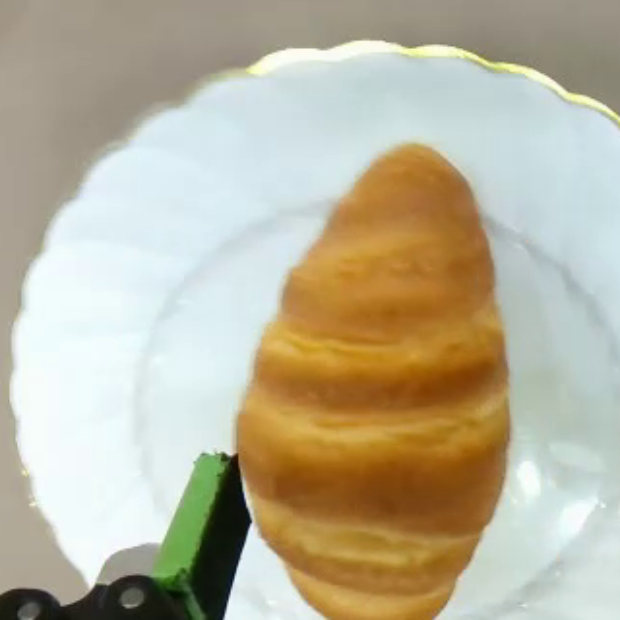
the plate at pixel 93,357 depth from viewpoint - 188 mm.
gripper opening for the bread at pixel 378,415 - 63 mm.
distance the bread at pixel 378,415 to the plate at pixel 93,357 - 92 mm.
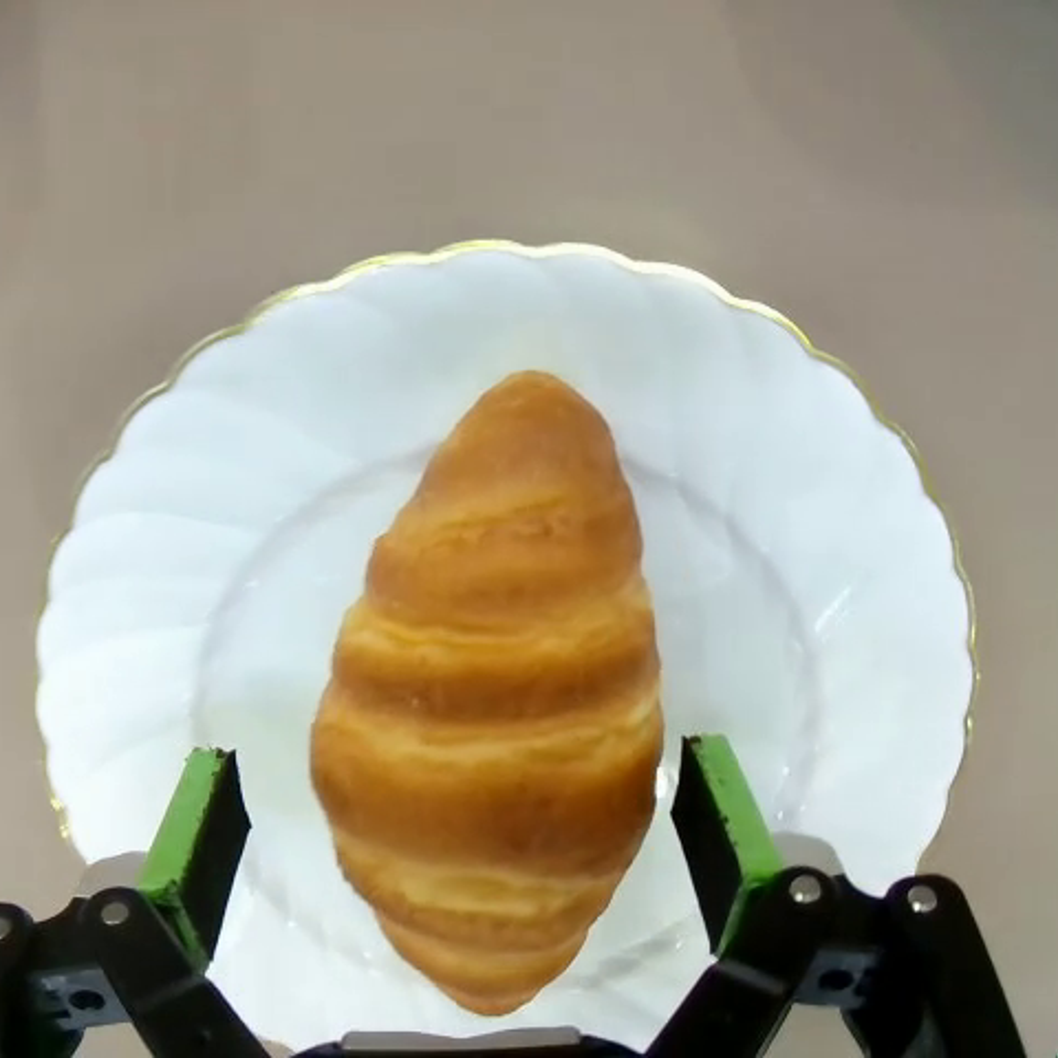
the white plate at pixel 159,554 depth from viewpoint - 166 mm.
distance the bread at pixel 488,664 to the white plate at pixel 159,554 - 78 mm.
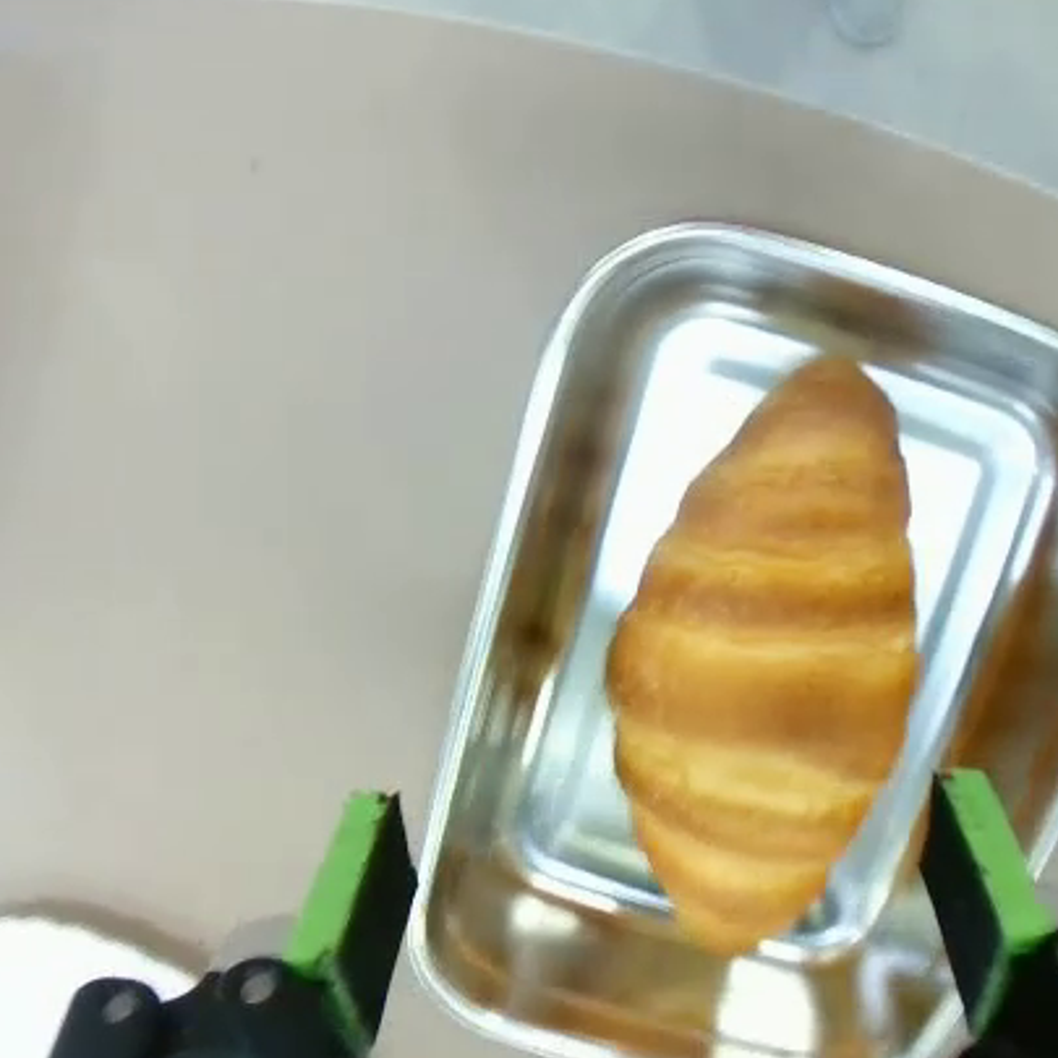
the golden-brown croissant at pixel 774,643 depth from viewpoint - 186 mm.
